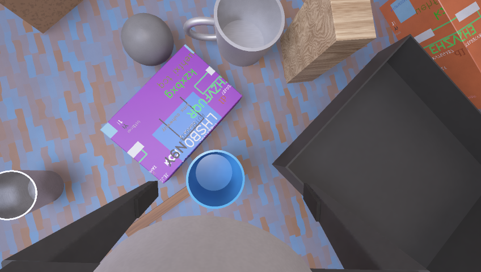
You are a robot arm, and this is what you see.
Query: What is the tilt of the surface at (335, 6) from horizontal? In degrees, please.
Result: 1
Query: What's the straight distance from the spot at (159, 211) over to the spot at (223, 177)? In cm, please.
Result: 10.3
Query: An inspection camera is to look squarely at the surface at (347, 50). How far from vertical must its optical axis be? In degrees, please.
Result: 90
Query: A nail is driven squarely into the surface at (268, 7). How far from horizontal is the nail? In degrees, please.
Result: 5
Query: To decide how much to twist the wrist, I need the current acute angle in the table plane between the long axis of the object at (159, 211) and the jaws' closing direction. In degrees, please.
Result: 36
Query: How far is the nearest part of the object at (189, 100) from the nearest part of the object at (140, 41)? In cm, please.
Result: 0.7
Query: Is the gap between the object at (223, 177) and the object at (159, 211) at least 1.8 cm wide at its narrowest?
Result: No.
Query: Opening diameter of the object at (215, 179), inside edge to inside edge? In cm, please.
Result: 6.2
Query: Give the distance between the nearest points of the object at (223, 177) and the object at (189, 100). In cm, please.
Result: 1.1
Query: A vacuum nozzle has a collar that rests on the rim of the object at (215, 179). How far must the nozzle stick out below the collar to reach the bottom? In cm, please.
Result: 8.0
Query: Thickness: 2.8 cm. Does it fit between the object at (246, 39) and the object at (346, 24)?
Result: No.
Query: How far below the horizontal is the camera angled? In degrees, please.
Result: 81
